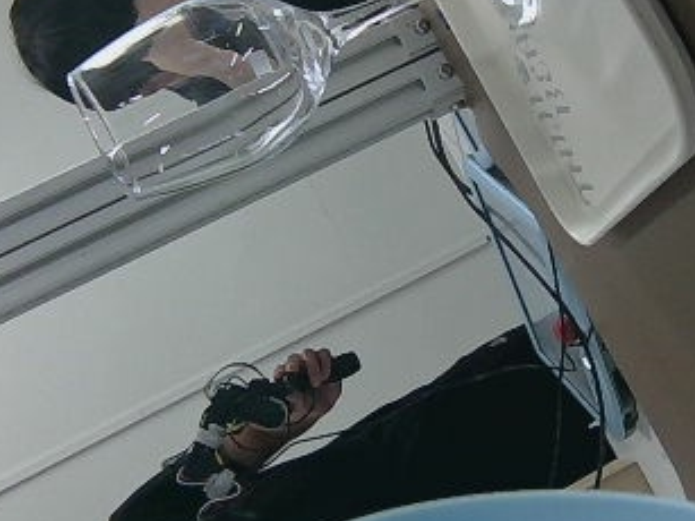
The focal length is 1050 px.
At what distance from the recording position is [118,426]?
2536 millimetres

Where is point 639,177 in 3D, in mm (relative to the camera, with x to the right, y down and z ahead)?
(120, -34, 424)

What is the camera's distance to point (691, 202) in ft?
1.33

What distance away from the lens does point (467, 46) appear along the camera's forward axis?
0.57 m

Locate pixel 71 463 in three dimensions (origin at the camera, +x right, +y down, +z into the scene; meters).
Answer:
(-0.632, 0.466, 2.523)

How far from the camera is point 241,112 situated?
0.45m

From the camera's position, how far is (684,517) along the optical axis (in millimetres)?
186

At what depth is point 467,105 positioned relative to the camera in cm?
66.2

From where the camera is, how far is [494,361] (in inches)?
64.62

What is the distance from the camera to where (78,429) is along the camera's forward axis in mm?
2535

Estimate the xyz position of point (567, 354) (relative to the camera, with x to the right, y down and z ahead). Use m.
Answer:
(0.232, 0.100, 1.101)

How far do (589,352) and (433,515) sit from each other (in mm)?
850

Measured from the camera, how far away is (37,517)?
98.48 inches
